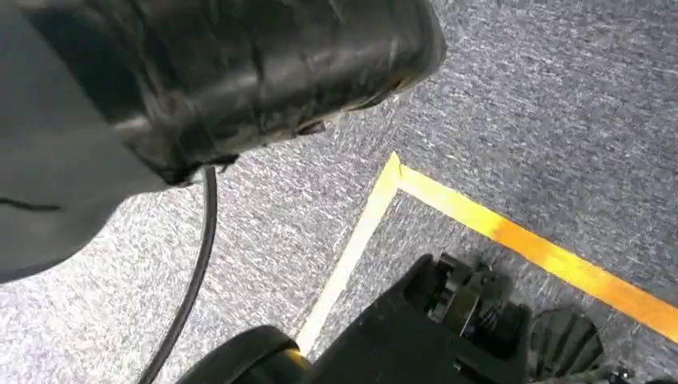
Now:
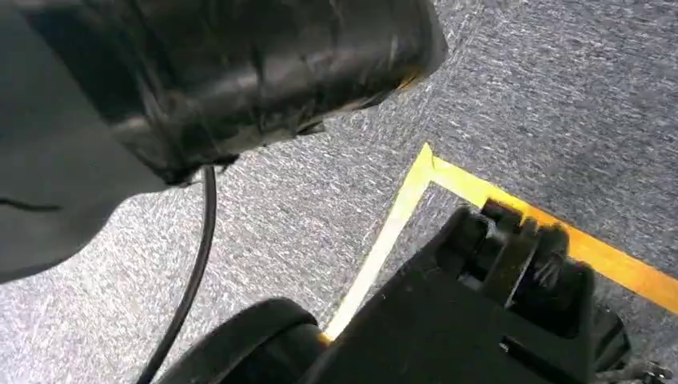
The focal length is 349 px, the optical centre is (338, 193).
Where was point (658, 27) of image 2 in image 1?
[599, 47]
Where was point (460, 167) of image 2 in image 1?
[425, 175]
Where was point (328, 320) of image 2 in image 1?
[300, 325]
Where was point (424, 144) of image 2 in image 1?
[392, 153]
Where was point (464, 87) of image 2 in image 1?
[429, 98]
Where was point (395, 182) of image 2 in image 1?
[364, 190]
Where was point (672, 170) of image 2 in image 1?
[613, 178]
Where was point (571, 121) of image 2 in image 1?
[526, 131]
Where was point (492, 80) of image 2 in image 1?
[454, 92]
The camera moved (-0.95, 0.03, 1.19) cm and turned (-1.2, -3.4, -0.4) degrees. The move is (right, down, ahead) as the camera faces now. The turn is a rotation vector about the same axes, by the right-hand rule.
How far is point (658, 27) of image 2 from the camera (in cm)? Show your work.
Match in image 1: (599, 47)
Lens distortion: small
Without the rotation = (599, 47) rotated by (1.2, 3.4, 0.4) degrees = (637, 33)
Shift in x = 637 - 658 = -21 px
Pixels from centre = 637 - 338 = 299 px
Depth = (focal length · move right - pixels from centre · move ahead) / shift = (349 · (-0.95) - 299 · 1.19) / (-21) = (-331.55 - 355.81) / (-21) = -687.36 / (-21) = 32.7 cm
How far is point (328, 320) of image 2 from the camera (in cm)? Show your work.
Match in image 1: (300, 325)
Lens distortion: small
Without the rotation = (300, 325) rotated by (1.2, 3.4, 0.4) degrees = (320, 316)
Shift in x = 320 - 328 = -8 px, too small to triangulate
Estimated depth ≈ 39.7 cm
